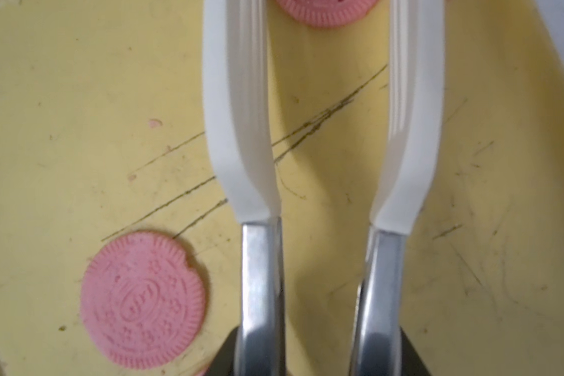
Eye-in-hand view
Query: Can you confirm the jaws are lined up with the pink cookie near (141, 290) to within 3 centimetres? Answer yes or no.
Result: no
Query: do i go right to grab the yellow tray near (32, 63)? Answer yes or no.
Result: no
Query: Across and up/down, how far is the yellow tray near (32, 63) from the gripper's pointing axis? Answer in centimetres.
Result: It's 10.3 centimetres left and 6.1 centimetres up.
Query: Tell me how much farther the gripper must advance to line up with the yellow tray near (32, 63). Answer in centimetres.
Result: Something like 5.7 centimetres.
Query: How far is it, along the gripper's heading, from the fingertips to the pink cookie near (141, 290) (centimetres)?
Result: The pink cookie near (141, 290): 1.9 centimetres.
